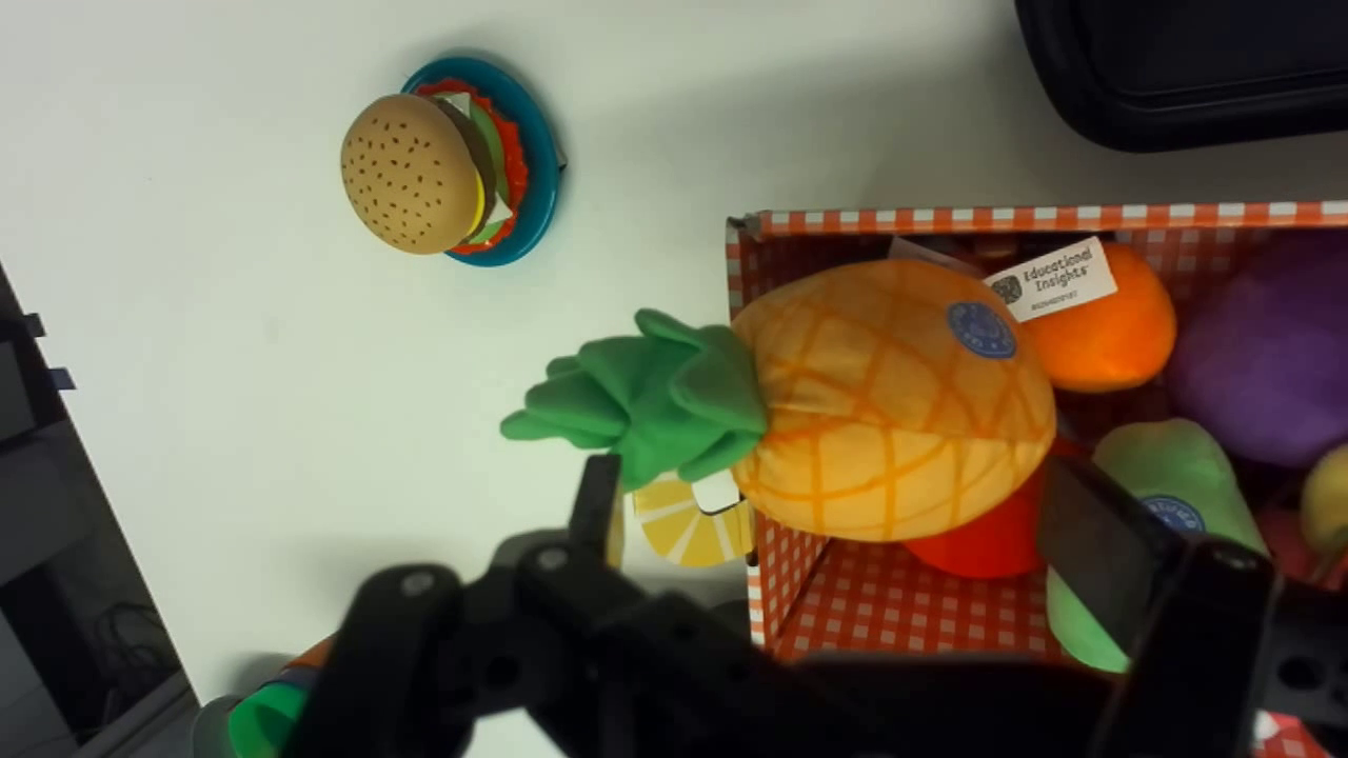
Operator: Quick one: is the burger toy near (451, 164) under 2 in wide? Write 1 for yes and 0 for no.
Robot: 0
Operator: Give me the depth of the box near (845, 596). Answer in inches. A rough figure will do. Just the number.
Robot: 13
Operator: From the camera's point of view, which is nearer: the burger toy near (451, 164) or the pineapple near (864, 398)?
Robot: pineapple
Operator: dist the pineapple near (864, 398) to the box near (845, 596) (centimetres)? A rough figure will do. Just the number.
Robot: 17
